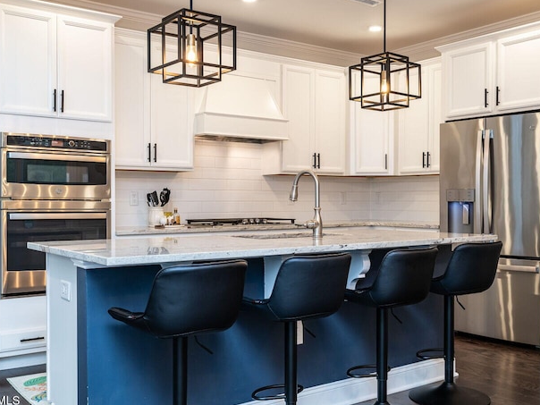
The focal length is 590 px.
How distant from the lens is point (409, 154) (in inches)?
230

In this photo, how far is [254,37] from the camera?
5823 mm

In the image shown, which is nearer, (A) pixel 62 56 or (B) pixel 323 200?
(A) pixel 62 56

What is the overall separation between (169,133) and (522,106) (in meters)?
2.84

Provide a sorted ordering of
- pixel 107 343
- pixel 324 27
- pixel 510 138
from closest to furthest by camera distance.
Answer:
pixel 107 343, pixel 510 138, pixel 324 27

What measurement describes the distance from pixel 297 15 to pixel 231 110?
3.45 feet

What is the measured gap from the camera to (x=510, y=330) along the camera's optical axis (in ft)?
15.2

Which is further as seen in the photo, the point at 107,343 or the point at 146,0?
the point at 146,0

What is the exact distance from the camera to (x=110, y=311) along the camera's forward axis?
7.83ft

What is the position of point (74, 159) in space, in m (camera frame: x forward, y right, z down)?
(4.18, -1.38, -0.30)

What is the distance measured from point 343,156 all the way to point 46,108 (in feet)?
9.80

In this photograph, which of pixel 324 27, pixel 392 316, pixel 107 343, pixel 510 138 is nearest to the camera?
pixel 107 343

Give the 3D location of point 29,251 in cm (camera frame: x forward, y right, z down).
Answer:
(400, -163, 33)

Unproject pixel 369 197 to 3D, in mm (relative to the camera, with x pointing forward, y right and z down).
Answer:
(6769, 1141, -61)

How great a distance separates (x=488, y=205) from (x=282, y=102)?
6.78 ft

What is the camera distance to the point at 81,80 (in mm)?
4240

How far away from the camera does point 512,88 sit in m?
4.71

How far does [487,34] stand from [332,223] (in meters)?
2.16

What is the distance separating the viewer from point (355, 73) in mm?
6001

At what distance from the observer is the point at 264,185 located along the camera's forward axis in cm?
595

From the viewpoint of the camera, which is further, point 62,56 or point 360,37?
point 360,37

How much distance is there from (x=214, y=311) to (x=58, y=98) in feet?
8.38

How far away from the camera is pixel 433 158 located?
221 inches
